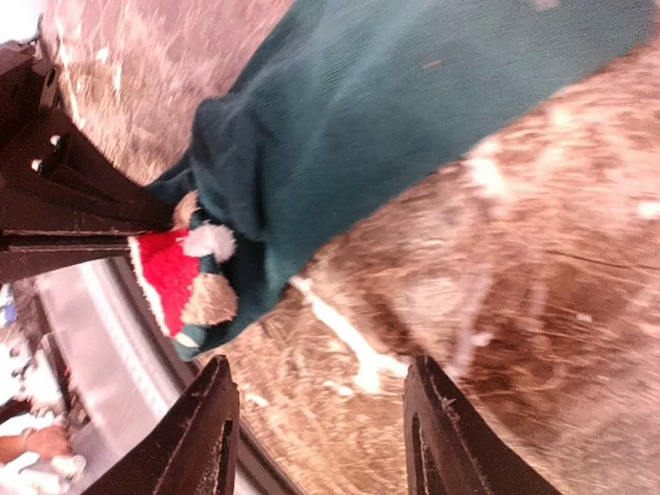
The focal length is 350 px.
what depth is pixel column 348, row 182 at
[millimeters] The depth is 101 millimeters.
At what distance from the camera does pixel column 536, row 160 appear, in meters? 0.074 meters or so.
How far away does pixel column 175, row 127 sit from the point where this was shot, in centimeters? The depth is 15.9 centimeters.
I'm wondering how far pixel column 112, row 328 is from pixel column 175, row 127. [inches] approx 8.2 inches
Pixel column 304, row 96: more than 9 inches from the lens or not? no
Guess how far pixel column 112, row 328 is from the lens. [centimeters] It's 27.3 centimeters away.
